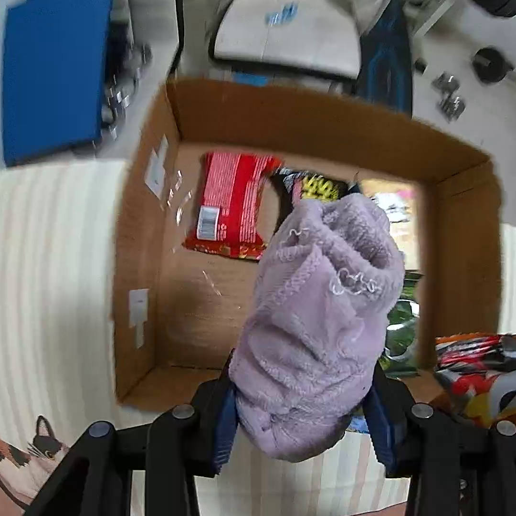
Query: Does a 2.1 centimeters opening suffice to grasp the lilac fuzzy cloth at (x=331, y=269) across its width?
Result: no
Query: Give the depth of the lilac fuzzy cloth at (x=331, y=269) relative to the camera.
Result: Close to 0.079 meters.
